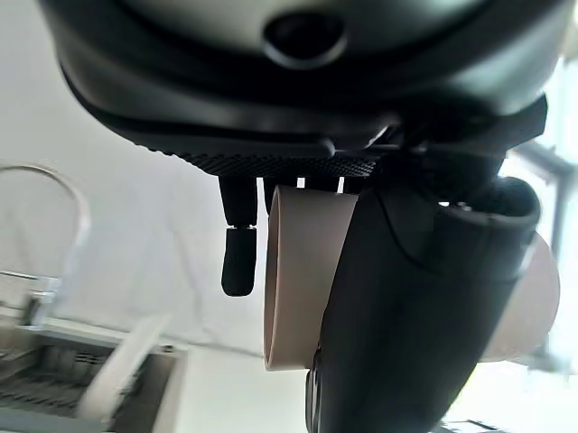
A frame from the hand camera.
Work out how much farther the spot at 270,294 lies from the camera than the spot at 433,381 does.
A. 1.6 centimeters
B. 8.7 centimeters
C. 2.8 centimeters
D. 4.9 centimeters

B

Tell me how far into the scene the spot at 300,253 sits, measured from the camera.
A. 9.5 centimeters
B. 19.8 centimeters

A

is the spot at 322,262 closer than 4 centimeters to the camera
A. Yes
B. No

B

